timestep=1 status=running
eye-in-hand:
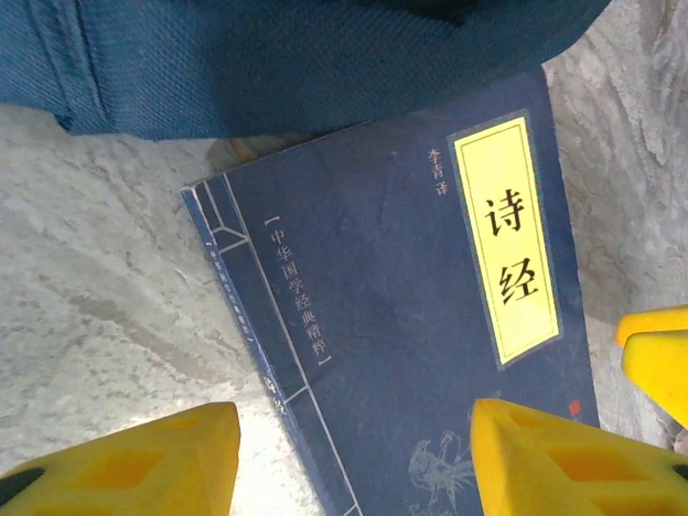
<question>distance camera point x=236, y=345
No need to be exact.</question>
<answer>Somewhere near 5 in.</answer>
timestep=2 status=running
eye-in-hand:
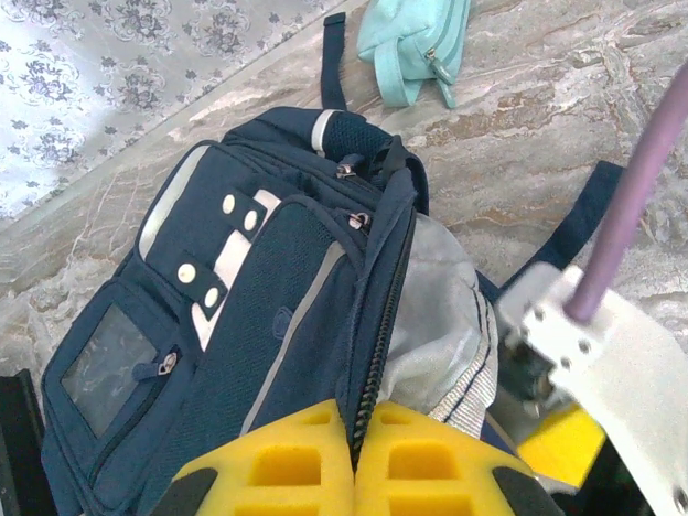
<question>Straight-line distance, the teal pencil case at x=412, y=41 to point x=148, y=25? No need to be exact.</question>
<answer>The distance is about 11 in.</answer>
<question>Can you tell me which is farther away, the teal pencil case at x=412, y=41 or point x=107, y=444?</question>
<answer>It's the teal pencil case at x=412, y=41.</answer>
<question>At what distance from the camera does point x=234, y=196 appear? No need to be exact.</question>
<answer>13 in, roughly.</answer>
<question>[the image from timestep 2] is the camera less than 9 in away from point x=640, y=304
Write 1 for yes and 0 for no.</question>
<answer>0</answer>
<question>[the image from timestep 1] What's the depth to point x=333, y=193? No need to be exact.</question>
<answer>Roughly 5 in.</answer>
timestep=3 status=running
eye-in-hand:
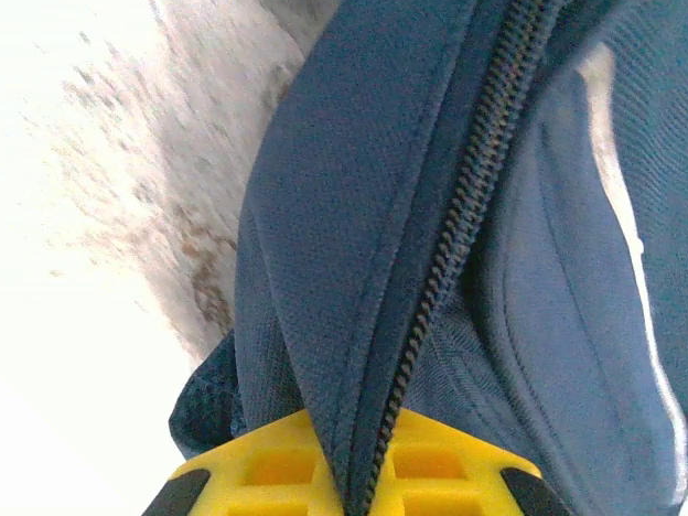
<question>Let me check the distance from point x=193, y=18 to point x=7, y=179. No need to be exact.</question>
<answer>My estimate is 3 in.</answer>
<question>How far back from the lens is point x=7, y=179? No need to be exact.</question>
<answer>It's about 4 in away.</answer>
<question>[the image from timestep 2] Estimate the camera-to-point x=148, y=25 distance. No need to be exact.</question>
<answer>17 in, roughly.</answer>
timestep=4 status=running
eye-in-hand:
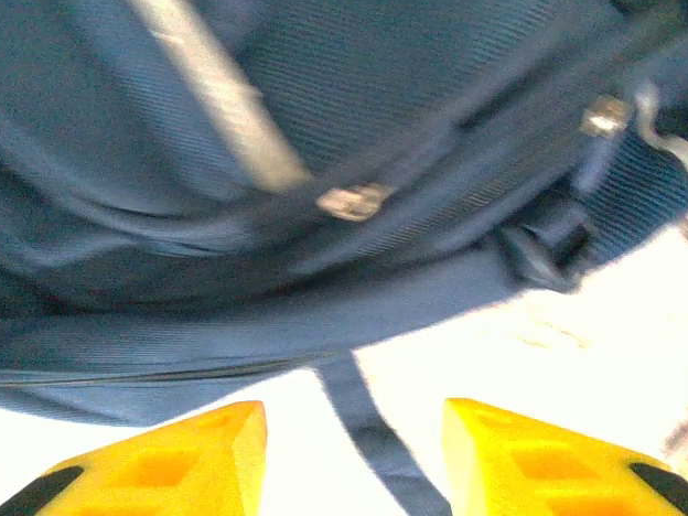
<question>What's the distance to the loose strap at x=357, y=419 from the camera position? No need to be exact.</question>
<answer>The camera is 9 in from the loose strap at x=357, y=419.</answer>
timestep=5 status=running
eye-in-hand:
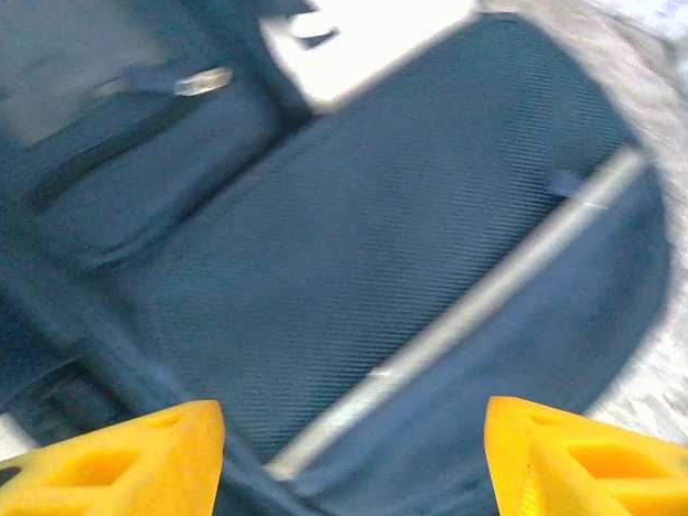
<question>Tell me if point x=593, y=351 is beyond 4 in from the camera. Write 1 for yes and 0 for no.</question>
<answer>1</answer>
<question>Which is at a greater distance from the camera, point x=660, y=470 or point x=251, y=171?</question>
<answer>Point x=251, y=171 is farther.</answer>
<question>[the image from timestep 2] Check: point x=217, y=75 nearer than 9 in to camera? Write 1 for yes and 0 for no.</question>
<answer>0</answer>
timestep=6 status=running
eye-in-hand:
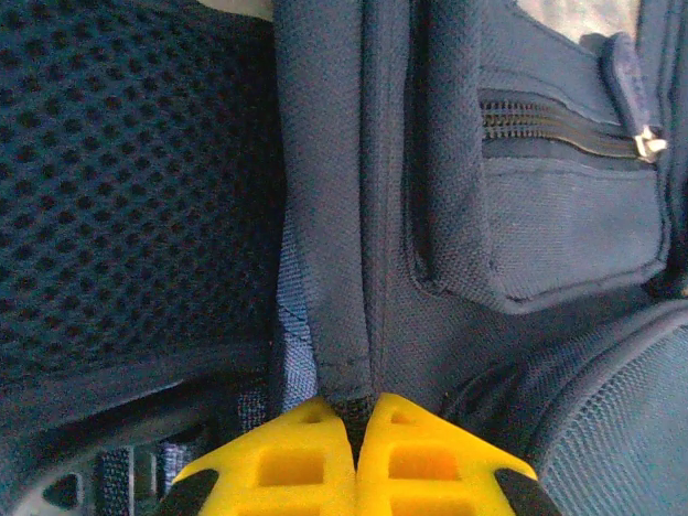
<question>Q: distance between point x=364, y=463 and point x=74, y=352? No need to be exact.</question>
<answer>It's about 2 in.</answer>
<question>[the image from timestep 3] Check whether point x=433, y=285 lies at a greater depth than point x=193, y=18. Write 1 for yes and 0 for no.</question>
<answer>0</answer>
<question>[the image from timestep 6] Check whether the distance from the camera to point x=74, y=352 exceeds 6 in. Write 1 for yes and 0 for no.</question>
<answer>0</answer>
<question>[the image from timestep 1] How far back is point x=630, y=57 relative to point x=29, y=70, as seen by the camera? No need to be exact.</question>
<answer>6 in farther.</answer>
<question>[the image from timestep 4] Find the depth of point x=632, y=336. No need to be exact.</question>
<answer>About 14 in.</answer>
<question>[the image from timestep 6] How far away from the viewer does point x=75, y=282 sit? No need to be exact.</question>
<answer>Maybe 3 in.</answer>
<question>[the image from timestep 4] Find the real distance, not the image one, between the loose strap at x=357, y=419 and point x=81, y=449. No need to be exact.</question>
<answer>Best guess: 5 in.</answer>
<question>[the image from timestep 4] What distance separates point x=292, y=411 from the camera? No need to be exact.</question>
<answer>Approximately 9 in.</answer>
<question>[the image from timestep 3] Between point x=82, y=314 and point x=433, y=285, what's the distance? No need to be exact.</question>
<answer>Roughly 5 in.</answer>
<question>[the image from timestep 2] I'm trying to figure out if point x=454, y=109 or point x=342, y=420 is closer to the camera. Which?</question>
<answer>That's point x=342, y=420.</answer>
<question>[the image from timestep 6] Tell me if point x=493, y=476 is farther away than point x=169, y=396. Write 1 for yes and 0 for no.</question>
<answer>0</answer>
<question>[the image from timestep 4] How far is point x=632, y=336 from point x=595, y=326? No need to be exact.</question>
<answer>Straight line: 2 in.</answer>
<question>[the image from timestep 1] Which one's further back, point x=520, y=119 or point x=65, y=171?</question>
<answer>Looks like point x=520, y=119.</answer>
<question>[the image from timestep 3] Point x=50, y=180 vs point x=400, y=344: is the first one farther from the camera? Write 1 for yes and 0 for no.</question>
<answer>1</answer>
